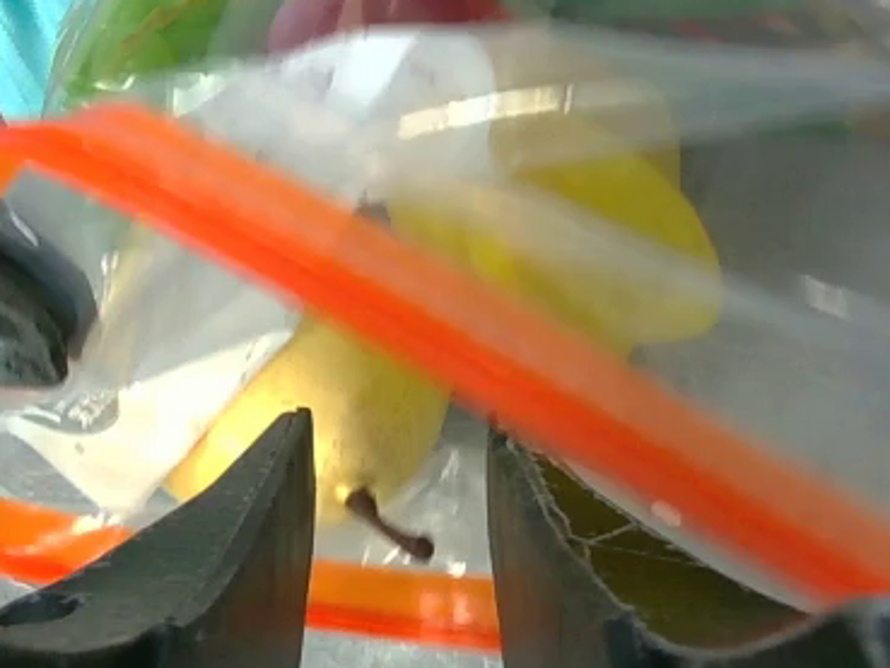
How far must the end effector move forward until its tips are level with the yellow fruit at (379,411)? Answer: 16 millimeters.
